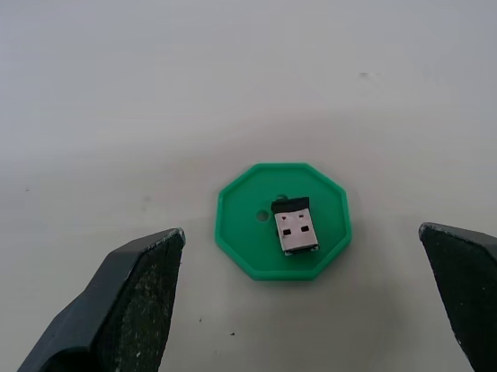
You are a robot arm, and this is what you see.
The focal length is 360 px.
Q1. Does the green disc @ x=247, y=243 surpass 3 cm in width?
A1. Yes

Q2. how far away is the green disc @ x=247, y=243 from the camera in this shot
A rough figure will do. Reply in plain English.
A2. It's about 12 cm away.

